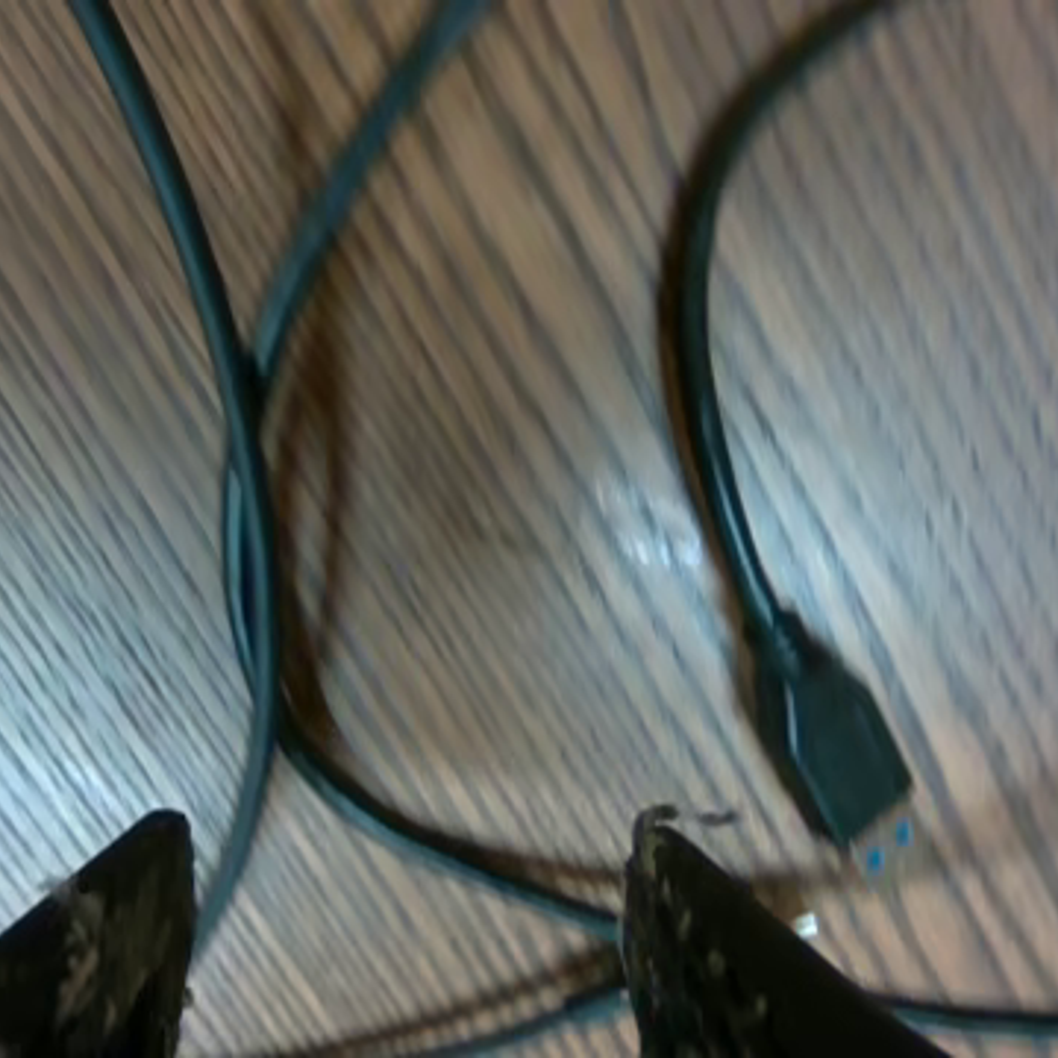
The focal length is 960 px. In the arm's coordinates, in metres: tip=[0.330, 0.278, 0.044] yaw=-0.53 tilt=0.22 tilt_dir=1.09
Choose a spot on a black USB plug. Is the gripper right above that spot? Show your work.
Black USB plug: pixel (827, 739)
Where the gripper would land: (421, 674)
Error right in the image ≈ 0.060 m
Error up in the image ≈ -0.008 m
Image right, in the arm's axes = (cos(yaw), sin(yaw)) = (cos(-0.53), sin(-0.53)) = (0.863, -0.506)
Image up, in the arm's axes = (-sin(yaw), cos(yaw)) = (0.506, 0.863)
Move = error right × image right + error up × image up = 0.060 × (0.863, -0.506) + (-0.008) × (0.506, 0.863) = (0.048, -0.037) m
Goal = tip + move = (0.330, 0.278) + (0.048, -0.037) = (0.378, 0.241) m
Distance to move = √(0.048² + (-0.037)²) = 0.061 m
Lined up (within 0.02 m)? 0.061 ≥ 0.02, so no
